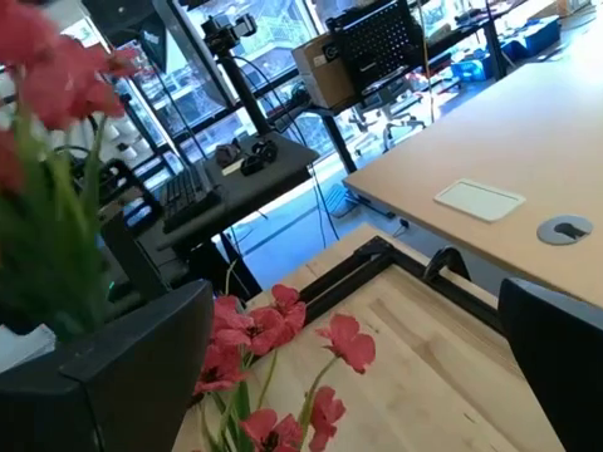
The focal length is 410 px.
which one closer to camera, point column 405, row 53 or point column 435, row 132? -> point column 435, row 132
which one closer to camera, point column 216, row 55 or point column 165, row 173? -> point column 216, row 55
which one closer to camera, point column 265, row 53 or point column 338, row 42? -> point column 338, row 42
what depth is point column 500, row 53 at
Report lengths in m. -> ~2.80 m
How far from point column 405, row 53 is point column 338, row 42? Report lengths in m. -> ~0.39 m
